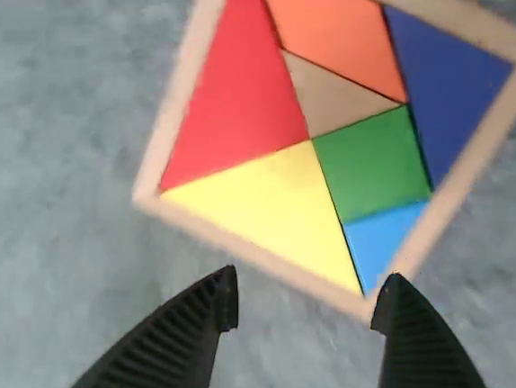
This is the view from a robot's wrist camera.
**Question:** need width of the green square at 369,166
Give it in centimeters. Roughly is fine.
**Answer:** 4

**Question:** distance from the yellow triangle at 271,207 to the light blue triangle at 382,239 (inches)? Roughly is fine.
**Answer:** 2

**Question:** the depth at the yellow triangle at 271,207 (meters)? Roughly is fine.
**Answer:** 0.19

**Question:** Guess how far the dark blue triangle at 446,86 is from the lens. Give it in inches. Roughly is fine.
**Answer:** 6

